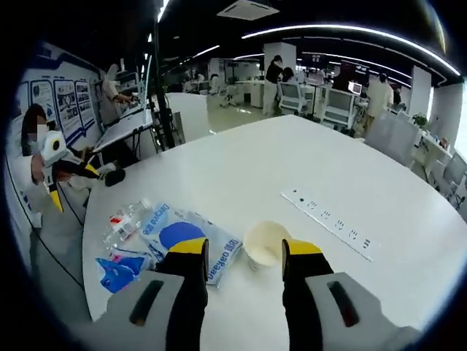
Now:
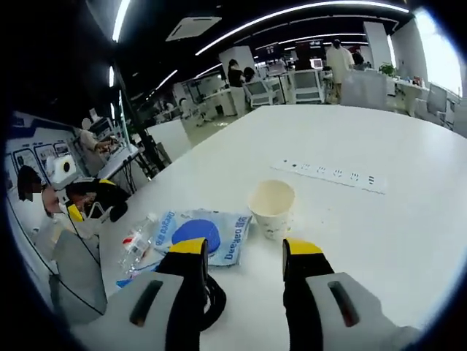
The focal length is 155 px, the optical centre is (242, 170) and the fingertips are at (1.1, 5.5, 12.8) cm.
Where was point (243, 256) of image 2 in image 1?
[224, 280]
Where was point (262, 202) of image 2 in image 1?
[256, 242]
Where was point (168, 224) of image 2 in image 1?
[160, 216]
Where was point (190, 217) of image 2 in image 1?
[183, 218]
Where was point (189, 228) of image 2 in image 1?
[180, 229]
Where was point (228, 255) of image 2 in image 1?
[209, 274]
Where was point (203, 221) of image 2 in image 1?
[196, 228]
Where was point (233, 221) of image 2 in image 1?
[223, 241]
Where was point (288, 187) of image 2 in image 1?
[286, 234]
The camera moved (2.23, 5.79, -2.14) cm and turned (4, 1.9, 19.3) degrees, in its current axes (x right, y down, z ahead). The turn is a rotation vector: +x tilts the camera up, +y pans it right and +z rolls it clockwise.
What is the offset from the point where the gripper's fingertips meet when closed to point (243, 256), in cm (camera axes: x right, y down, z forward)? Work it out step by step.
Same point in image 1: (224, 280)
Lens distortion: too large to triangulate
Depth: about 22.5 cm
Right of the camera: about 0.3 cm
Down from the camera: about 14.0 cm
Offset = (right, down, depth) - fingertips = (0.3, 14.0, 22.5) - (1.1, 5.5, 12.8) = (-0.8, 8.5, 9.7) cm
Would the fingertips close on that exact spot? no
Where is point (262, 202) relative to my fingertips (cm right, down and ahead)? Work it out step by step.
Same point in image 1: (256, 242)
Lens distortion: too large to triangulate
Depth: about 23.5 cm
Right of the camera = (x - centre x) * depth / focal length = (262 - 242) * 23.5 / 155 = 3.0 cm
Down from the camera = (y - centre y) * depth / focal length = (202 - 170) * 23.5 / 155 = 4.9 cm
Offset = (right, down, depth) - fingertips = (3.0, 4.9, 23.5) - (1.1, 5.5, 12.8) = (1.9, -0.6, 10.7) cm
Would the fingertips close on that exact spot? no
